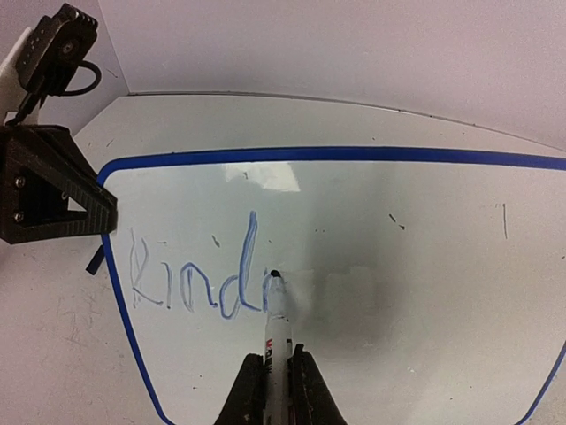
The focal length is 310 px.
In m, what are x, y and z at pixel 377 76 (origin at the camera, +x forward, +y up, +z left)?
(0.507, 0.253, -0.187)

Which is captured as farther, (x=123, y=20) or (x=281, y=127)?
(x=123, y=20)

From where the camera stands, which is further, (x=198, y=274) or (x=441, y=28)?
(x=441, y=28)

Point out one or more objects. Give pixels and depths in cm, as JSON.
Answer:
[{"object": "white marker", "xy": [279, 333], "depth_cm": 10.7}, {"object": "board", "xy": [424, 266], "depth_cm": 13.8}]

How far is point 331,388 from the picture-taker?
165 mm

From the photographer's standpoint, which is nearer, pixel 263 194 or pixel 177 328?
pixel 263 194

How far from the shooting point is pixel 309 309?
15.0cm

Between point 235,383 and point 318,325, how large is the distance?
0.086 metres

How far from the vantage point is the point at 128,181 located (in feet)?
0.471

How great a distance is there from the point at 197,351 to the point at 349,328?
0.297 ft

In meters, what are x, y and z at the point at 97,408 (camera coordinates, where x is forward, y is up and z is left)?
(0.224, -0.194, 0.178)

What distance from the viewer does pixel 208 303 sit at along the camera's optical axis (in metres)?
0.156

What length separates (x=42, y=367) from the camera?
25.0 cm

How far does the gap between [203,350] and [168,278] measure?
50 millimetres

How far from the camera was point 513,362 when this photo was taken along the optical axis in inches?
5.85

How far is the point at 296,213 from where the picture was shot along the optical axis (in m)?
0.138

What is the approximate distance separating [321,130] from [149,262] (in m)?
0.387

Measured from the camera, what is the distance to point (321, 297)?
0.486 ft
